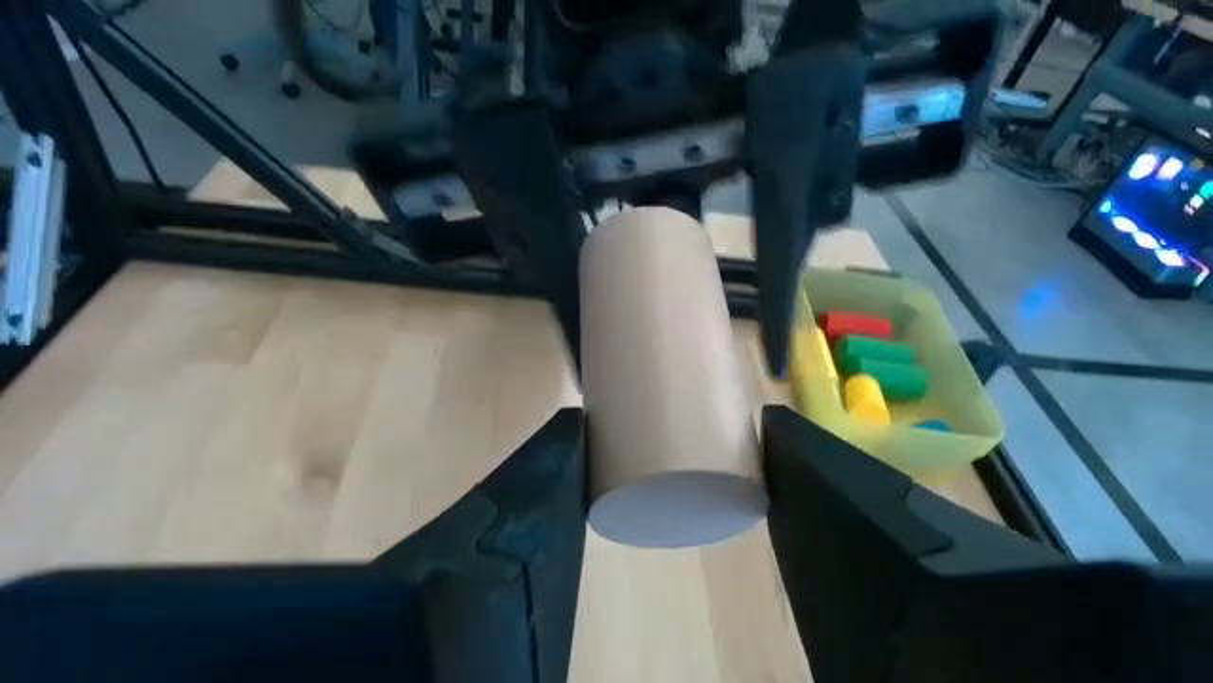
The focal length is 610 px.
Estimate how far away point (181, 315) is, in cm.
48.7
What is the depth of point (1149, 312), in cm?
234.0
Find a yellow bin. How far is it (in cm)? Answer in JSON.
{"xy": [929, 454], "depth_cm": 43.7}
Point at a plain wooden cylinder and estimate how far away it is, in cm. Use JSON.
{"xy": [675, 467], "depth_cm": 8.8}
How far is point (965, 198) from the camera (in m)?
2.864
